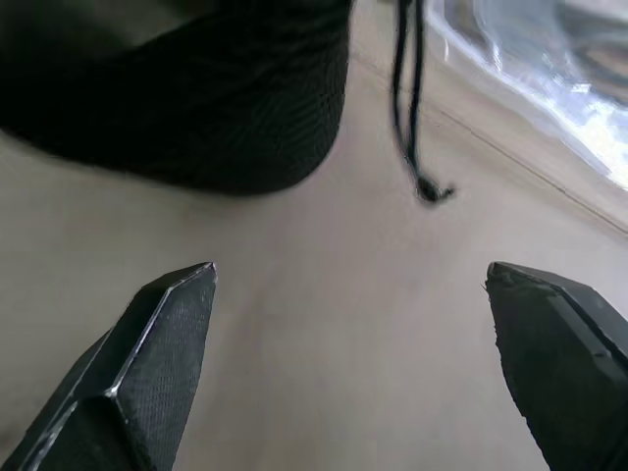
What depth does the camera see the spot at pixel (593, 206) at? approx. 176 millimetres
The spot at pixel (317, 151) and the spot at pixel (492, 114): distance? approx. 99 millimetres
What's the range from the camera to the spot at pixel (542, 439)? approx. 72 millimetres
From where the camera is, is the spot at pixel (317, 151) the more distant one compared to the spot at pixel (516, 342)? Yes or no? yes
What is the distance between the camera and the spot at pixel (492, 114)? approx. 191 millimetres
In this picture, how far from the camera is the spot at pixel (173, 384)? approx. 72 millimetres
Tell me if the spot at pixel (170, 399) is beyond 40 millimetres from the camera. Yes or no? yes
